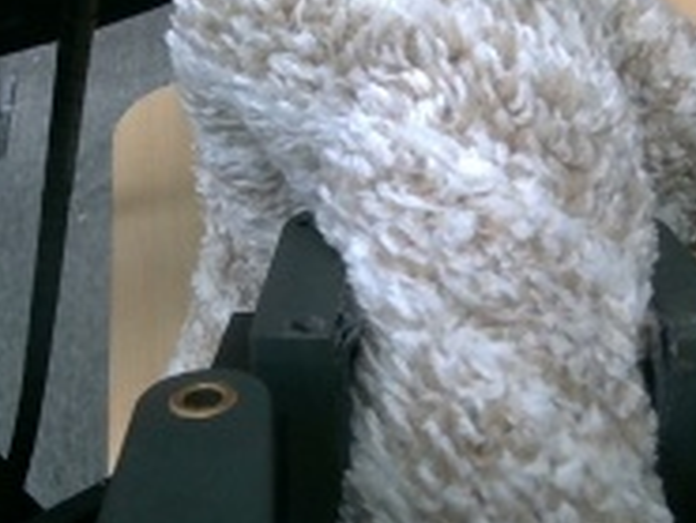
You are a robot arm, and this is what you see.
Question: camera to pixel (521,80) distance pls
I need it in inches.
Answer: It's about 3.3in away.

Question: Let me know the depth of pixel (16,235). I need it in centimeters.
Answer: 125.9cm.

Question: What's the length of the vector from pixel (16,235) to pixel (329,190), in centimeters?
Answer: About 127.0cm.

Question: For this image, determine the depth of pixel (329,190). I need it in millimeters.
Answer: It's about 89mm away.

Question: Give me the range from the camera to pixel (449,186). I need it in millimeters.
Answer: Close to 81mm.

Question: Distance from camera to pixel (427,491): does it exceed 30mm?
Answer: Yes

